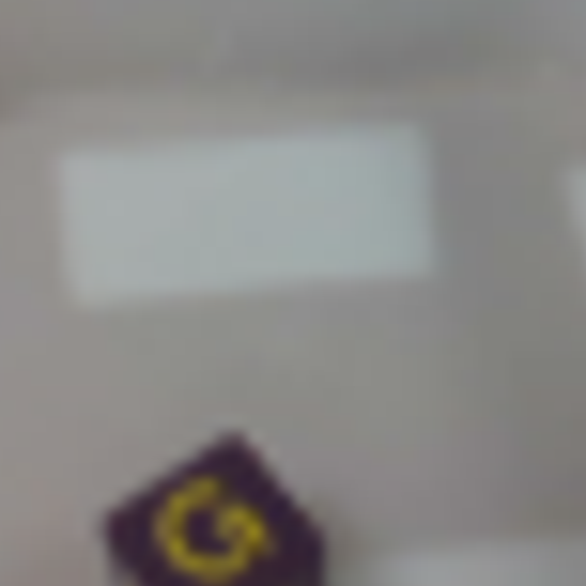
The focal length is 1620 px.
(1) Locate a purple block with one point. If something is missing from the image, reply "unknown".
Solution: (208, 547)
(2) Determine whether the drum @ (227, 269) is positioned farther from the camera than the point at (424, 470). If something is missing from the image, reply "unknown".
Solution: unknown
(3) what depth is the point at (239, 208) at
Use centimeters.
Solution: Approx. 42.4 cm.
